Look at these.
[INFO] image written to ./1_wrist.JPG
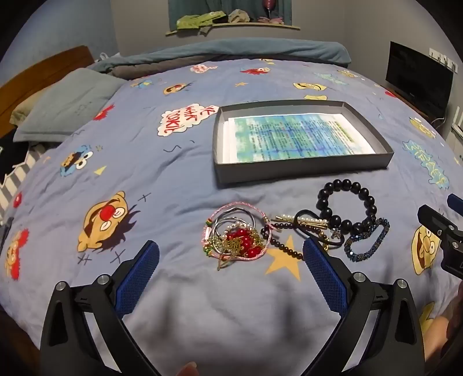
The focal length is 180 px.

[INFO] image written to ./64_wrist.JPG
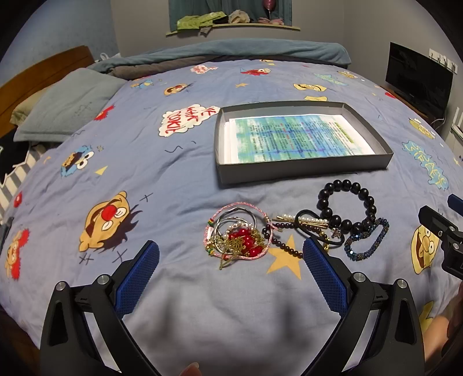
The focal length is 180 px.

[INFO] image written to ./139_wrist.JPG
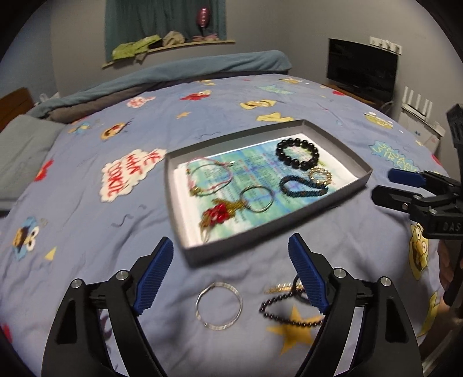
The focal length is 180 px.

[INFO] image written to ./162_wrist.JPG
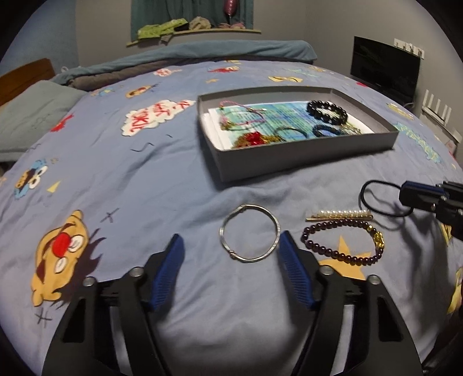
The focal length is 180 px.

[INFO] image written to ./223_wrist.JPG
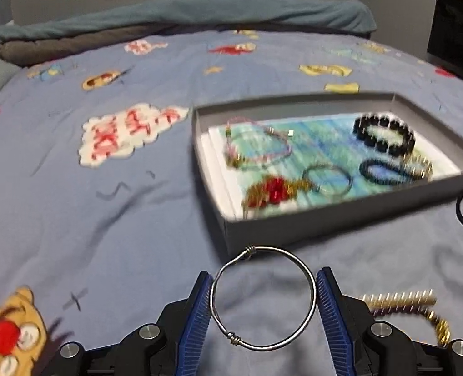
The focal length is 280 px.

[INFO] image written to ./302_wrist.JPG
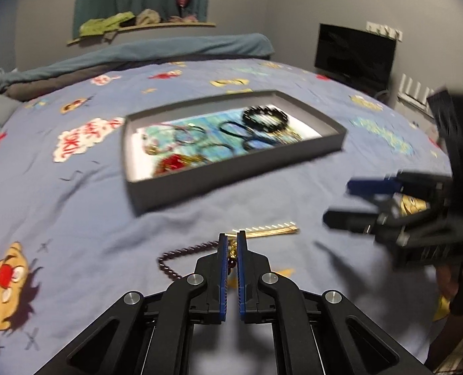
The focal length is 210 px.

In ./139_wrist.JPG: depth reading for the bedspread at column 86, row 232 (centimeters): 20.2
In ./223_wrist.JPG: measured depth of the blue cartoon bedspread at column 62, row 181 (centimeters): 25.5
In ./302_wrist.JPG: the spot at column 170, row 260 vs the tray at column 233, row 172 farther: tray at column 233, row 172
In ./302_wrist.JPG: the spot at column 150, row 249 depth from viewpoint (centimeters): 15.6
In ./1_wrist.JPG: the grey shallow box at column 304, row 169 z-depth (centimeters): 22.3
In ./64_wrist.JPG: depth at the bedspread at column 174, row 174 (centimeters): 26.6
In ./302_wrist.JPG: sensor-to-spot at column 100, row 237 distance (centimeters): 15.4
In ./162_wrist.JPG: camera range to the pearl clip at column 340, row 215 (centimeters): 13.3
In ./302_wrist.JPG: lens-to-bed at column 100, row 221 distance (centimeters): 16.7
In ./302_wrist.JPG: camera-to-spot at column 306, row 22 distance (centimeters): 146.6
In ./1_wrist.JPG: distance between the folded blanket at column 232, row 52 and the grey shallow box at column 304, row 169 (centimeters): 105.1
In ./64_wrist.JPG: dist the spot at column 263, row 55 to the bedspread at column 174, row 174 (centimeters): 106.4
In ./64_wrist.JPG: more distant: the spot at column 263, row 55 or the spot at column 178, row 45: spot at column 178, row 45
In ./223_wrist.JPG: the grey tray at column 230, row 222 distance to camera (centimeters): 16.8
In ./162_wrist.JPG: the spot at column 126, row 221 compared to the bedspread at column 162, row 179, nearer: spot at column 126, row 221
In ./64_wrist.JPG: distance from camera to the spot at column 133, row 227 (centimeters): 20.4
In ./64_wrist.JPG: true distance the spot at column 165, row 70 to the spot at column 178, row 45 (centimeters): 124.7
